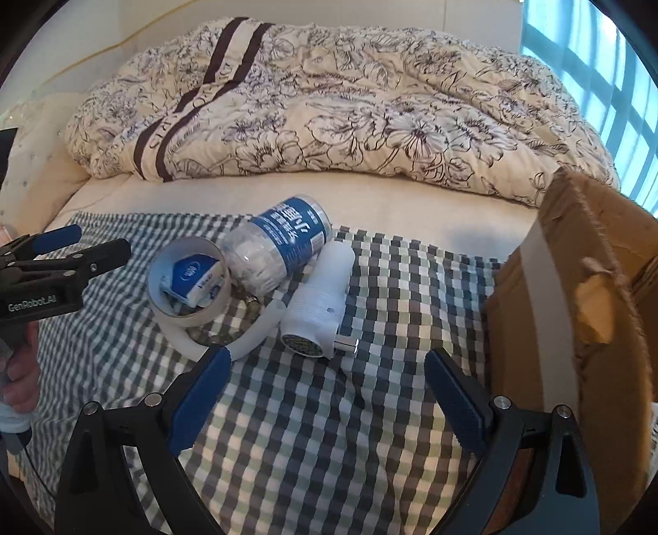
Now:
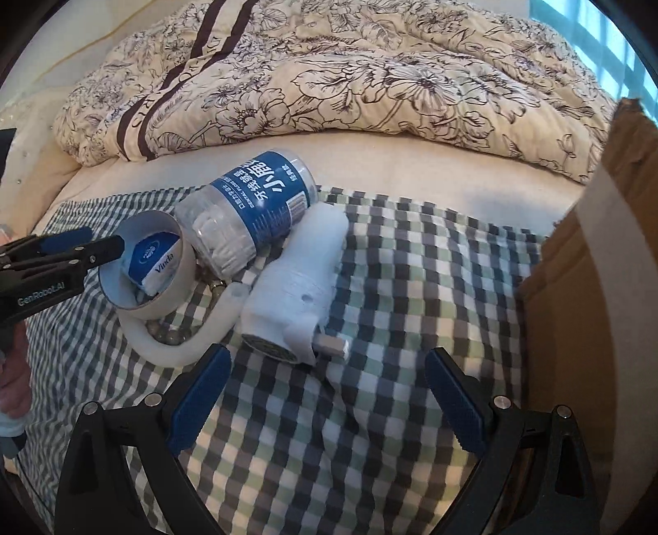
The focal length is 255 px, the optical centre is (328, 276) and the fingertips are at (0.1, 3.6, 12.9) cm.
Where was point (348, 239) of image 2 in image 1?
[354, 268]
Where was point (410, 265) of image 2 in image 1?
[400, 288]
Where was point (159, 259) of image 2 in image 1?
[201, 277]
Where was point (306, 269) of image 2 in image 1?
[328, 290]
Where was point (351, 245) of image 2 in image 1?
[356, 272]
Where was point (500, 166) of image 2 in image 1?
[478, 202]
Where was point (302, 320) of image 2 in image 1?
[328, 325]
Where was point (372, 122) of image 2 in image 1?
[372, 166]
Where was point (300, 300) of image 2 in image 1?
[326, 311]
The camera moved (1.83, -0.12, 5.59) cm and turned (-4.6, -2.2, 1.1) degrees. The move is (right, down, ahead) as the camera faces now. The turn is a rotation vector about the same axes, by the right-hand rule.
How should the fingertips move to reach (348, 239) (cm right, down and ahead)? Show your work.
Same point in image 1: (354, 268)
Lens distortion: small
Without the rotation = (354, 268) rotated by (4.6, 2.2, -1.1) degrees = (364, 247)
Disparity in x = 364 − 348 = 16 px
Pixels from centre = 364 − 328 = 36 px
Depth = (focal length × move right − pixels from centre × move ahead) / disparity = (255 × 1.83 − 36 × 5.59) / 16 = (466.65 − 201.24) / 16 = 265.41 / 16 = 16.6 cm
Right of the camera = (x − centre x) × depth / focal length = (348 − 328) × 16.6 / 255 = 1.3 cm
Down from the camera = (y − centre y) × depth / focal length = (239 − 276) × 16.6 / 255 = -2.4 cm
Offset = (right, down, depth) − fingertips = (1.3, -2.4, 16.6) − (0.1, 3.6, 12.9) = (1.2, -6.0, 3.7) cm
Between the fingers? no
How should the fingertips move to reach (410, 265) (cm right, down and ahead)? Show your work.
Same point in image 1: (400, 288)
Lens distortion: small
Without the rotation = (400, 288) rotated by (4.6, 2.2, -1.1) degrees = (411, 266)
Disparity in x = 411 − 410 = 1 px, too small to triangulate
Depth ≈ 14.6 cm
Right of the camera ≈ 4.9 cm
Down from the camera ≈ -0.7 cm
Offset = (right, down, depth) − fingertips = (4.9, -0.7, 14.6) − (0.1, 3.6, 12.9) = (4.8, -4.3, 1.7) cm
Between the fingers? no
